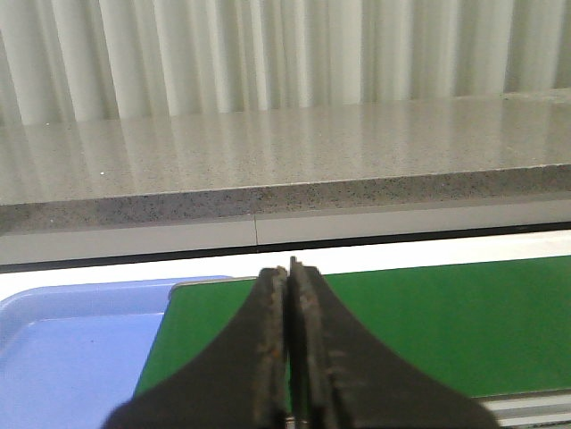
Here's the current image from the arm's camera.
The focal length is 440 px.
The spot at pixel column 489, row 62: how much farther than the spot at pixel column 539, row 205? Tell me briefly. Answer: About 0.433 m.
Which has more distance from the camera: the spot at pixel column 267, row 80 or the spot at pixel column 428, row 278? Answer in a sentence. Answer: The spot at pixel column 267, row 80 is farther.
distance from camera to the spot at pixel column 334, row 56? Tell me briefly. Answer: Looks like 1.038 m.
